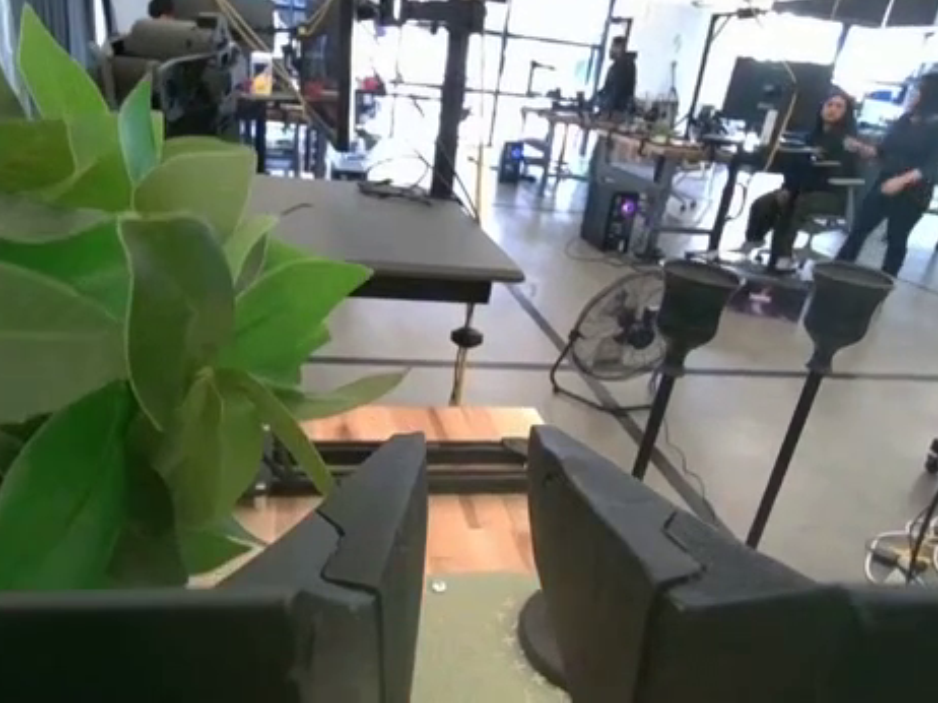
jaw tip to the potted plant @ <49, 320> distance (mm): 66
